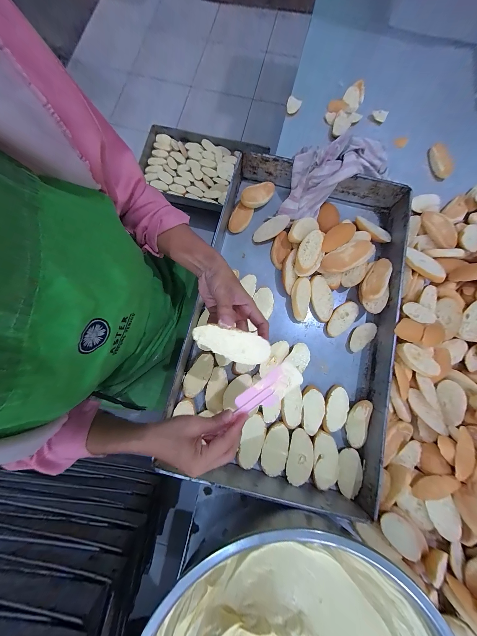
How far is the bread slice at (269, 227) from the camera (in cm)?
45.3
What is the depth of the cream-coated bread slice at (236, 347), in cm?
25.2
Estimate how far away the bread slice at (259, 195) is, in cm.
46.0
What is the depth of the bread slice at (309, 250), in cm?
41.4
